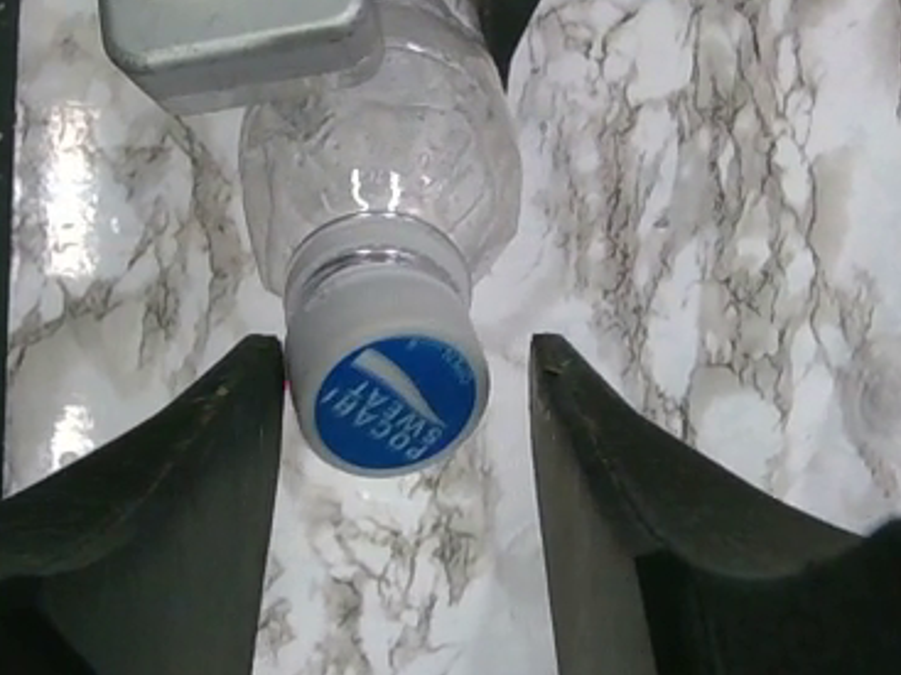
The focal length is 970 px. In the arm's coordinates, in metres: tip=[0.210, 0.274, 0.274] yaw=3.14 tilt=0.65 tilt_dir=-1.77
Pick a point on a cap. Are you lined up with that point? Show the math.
Cap: pixel (386, 369)
Spot straight below the gripper: (406, 355)
Error right in the picture ≈ -0.004 m
Error up in the picture ≈ 0.000 m
Picture right, in the arm's axes = (cos(yaw), sin(yaw)) = (cos(3.14), sin(3.14)) = (-1.000, 0.002)
Picture up, in the arm's axes = (-sin(yaw), cos(yaw)) = (-0.002, -1.000)
Move = error right * picture right + error up * picture up = -0.004 * (-1.000, 0.002) + 0.000 * (-0.002, -1.000) = (0.004, 0.000) m
New position = tip + move = (0.210, 0.274) + (0.004, 0.000) = (0.214, 0.274) m
Length of the move = sqrt(0.004^2 + 0.000^2) = 0.004 m
Lined up (within 0.02 m)? 0.004 < 0.02, so yes
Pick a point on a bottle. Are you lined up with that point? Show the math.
Bottle: pixel (381, 185)
Spot straight below the gripper: (406, 355)
Error right in the picture ≈ -0.001 m
Error up in the picture ≈ 0.022 m
Picture right, in the arm's axes = (cos(yaw), sin(yaw)) = (cos(3.14), sin(3.14)) = (-1.000, 0.002)
Picture up, in the arm's axes = (-sin(yaw), cos(yaw)) = (-0.002, -1.000)
Move = error right * picture right + error up * picture up = -0.001 * (-1.000, 0.002) + 0.022 * (-0.002, -1.000) = (0.001, -0.022) m
New position = tip + move = (0.210, 0.274) + (0.001, -0.022) = (0.211, 0.252) m
Length of the move = sqrt(0.001^2 + (-0.022)^2) = 0.022 m
Lined up (within 0.02 m)? 0.022 >= 0.02, so no
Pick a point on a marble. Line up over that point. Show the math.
Marble: pixel (818, 101)
Spot straight below the gripper: (406, 355)
Error right in the picture ≈ 0.210 m
Error up in the picture ≈ 0.006 m
Picture right, in the arm's axes = (cos(yaw), sin(yaw)) = (cos(3.14), sin(3.14)) = (-1.000, 0.002)
Picture up, in the arm's axes = (-sin(yaw), cos(yaw)) = (-0.002, -1.000)
Move = error right * picture right + error up * picture up = 0.210 * (-1.000, 0.002) + 0.006 * (-0.002, -1.000) = (-0.210, -0.006) m
New position = tip + move = (0.210, 0.274) + (-0.210, -0.006) = (0.000, 0.268) m
Length of the move = sqrt((-0.210)^2 + (-0.006)^2) = 0.210 m
Lined up to begin with (within 0.02 m)? 0.210 >= 0.02, so no
